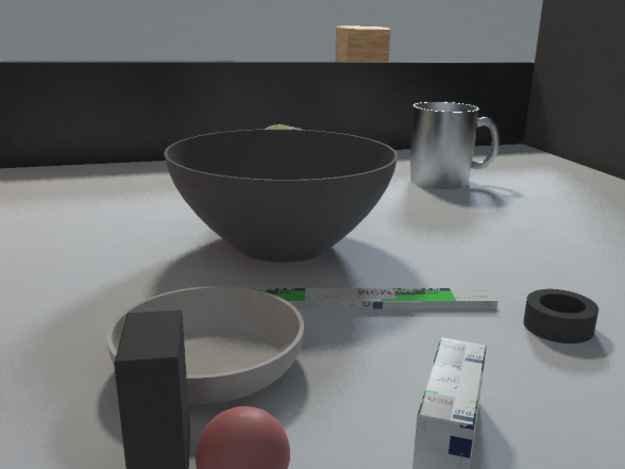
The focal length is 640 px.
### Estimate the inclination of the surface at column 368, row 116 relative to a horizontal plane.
90 deg

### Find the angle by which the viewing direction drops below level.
20 deg

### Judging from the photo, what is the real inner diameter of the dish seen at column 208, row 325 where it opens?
11 cm

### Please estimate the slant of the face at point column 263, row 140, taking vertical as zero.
12 deg

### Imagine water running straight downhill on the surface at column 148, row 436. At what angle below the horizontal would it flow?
90 deg

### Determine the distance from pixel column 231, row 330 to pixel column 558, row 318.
22 cm

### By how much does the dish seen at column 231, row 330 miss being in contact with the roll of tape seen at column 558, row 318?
17 cm

